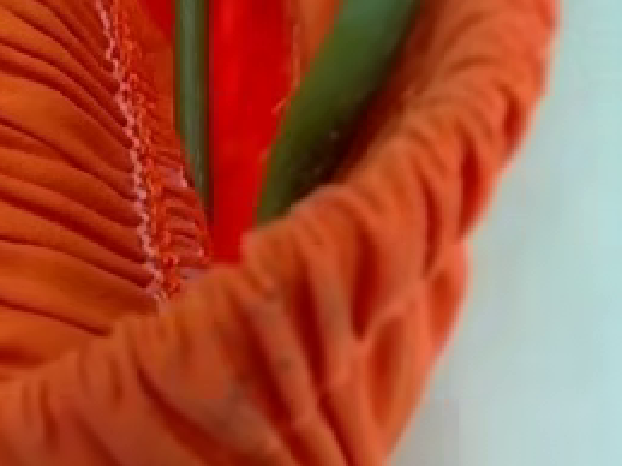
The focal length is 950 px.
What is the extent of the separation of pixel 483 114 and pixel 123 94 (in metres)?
0.054

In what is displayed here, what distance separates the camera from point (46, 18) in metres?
0.110

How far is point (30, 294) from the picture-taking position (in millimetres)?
87

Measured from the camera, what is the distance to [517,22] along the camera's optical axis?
75mm

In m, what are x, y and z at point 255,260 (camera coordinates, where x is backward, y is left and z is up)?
(-0.061, 0.004, -0.002)

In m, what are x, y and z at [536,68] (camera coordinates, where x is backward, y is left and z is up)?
(-0.077, -0.016, 0.012)

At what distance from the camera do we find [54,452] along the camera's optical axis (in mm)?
60

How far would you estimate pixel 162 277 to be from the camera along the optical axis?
101 mm

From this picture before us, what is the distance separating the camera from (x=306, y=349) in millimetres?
64

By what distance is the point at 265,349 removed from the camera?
0.062 m

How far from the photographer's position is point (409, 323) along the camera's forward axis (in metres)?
0.069

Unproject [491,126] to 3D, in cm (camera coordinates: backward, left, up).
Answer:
(-7.3, -1.2, 0.7)

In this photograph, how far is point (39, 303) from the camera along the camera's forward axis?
0.087 m
